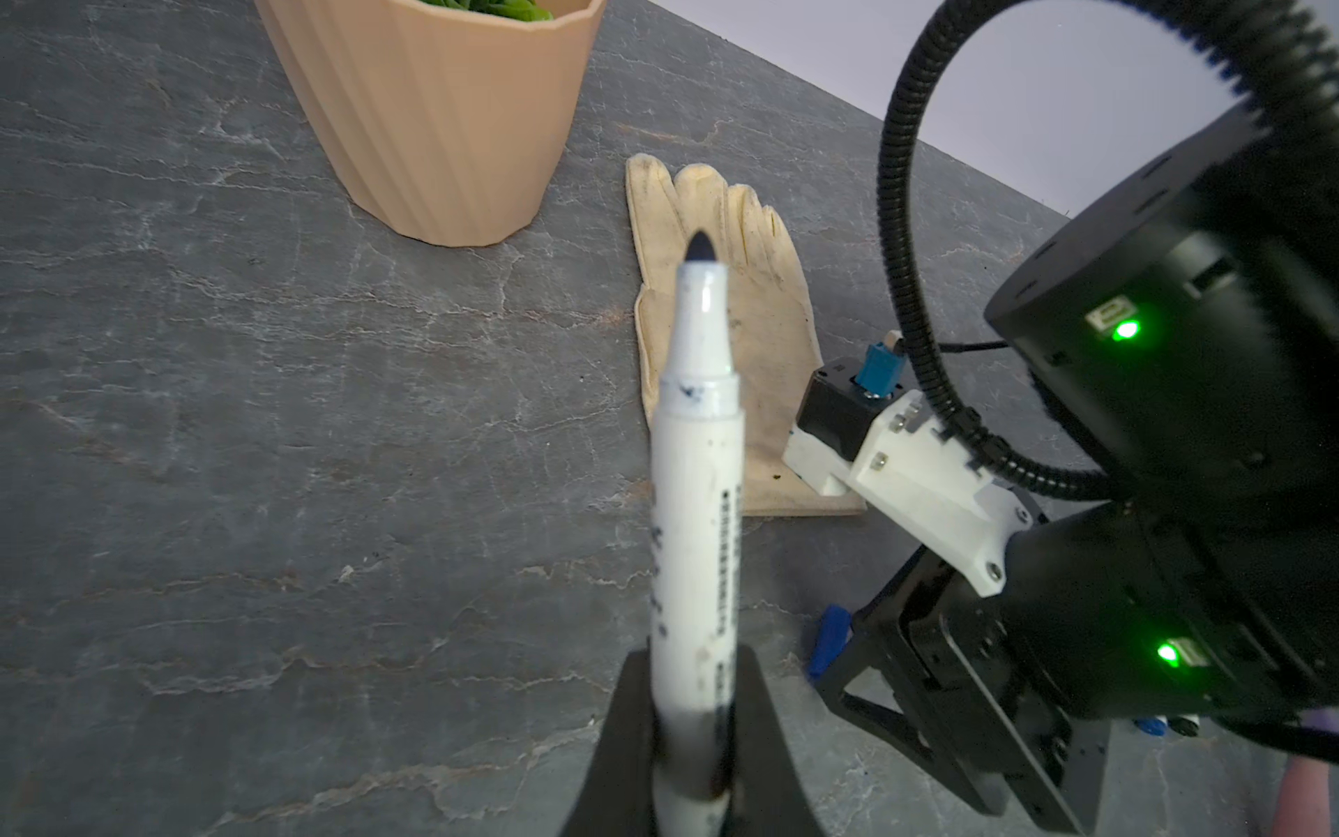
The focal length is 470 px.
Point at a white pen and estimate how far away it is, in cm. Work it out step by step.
Position in the image: (696, 508)
Edges: (652, 534), (741, 535)
Size in pixels = sqrt((741 - 652)^2 + (535 - 534)^2) = 89 px
Actual size ≈ 1.2 cm
Distance from the camera = focal length * actual size / size in pixels = 470 * 1.2 / 89 = 6.3 cm
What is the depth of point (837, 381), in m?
0.188
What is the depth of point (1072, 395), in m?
0.114
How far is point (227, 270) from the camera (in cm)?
21.1
